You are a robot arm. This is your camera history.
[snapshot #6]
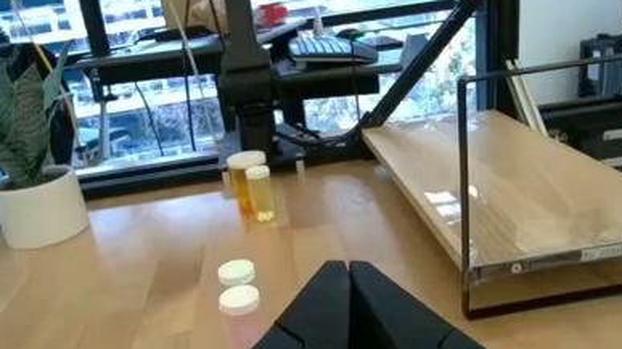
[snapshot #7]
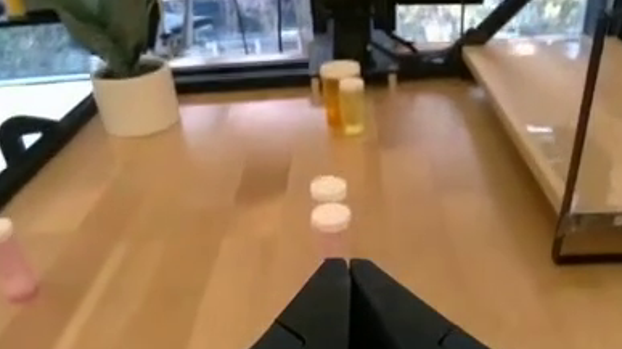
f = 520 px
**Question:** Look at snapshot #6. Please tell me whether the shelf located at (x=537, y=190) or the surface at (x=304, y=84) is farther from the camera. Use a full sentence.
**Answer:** Given the shelf located at (x=537, y=190) and the surface at (x=304, y=84), the farther one from the lens is the surface at (x=304, y=84).

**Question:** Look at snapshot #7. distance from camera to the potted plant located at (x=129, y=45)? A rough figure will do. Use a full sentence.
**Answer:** The camera sees the potted plant located at (x=129, y=45) at a depth of 612 mm.

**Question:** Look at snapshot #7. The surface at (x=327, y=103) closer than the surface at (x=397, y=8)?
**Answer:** Yes

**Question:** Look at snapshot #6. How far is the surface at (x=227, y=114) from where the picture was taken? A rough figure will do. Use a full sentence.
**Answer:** The camera sees the surface at (x=227, y=114) at a depth of 729 mm.

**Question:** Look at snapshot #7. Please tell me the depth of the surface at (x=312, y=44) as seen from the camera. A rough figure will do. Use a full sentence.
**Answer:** In camera coordinates, the surface at (x=312, y=44) has a depth of 840 mm.

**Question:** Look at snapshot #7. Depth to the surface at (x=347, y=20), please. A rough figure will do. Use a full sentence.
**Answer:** In camera coordinates, the surface at (x=347, y=20) has a depth of 705 mm.

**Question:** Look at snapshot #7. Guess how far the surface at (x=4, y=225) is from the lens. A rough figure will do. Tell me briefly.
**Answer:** The depth of the surface at (x=4, y=225) is 368 mm.

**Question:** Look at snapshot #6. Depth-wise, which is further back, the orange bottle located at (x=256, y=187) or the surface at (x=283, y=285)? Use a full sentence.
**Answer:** Comparing how far the orange bottle located at (x=256, y=187) and the surface at (x=283, y=285) are from the camera, the farther is the orange bottle located at (x=256, y=187).

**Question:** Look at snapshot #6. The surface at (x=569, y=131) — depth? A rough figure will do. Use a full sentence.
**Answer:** Along the camera's viewing axis, the surface at (x=569, y=131) is 807 mm out.

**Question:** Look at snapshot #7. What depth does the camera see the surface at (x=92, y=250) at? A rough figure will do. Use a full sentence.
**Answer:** The estimated depth of the surface at (x=92, y=250) from the camera is 440 mm.

